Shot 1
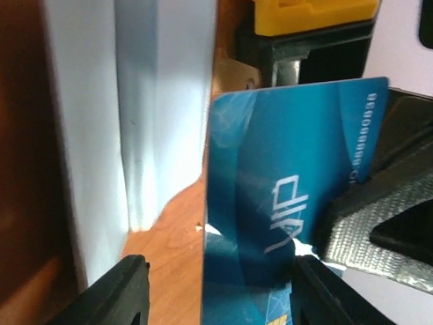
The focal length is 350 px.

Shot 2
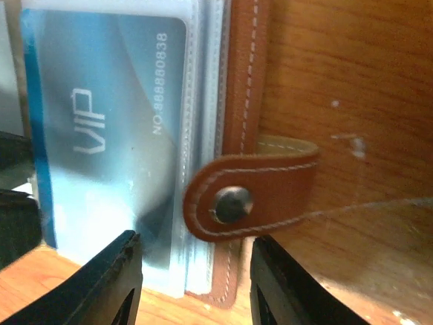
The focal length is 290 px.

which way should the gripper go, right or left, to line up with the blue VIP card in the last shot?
left
